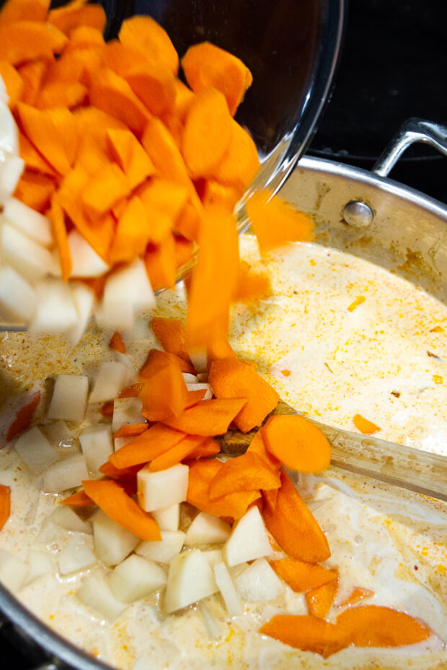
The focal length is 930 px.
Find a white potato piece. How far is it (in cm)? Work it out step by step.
Pixel: (188, 581)
Endpoints: (169, 613), (201, 552)
Apparent size = √((201 - 169)² + (613 - 552)²) = 69 px
True size ≈ 2.7 cm
Distance from the camera = focal length · true size / apparent size = 930 · 2.7 / 69 = 36.4 cm
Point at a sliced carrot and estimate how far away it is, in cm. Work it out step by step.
Pixel: (295, 525)
Endpoints: (281, 472), (316, 562)
Apparent size = √((316 - 281)² + (562 - 472)²) = 97 px
True size ≈ 4.0 cm
Distance from the camera = focal length · true size / apparent size = 930 · 4.0 / 97 = 38.4 cm
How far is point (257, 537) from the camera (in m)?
0.38
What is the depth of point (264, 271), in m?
0.51
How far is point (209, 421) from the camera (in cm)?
38.9
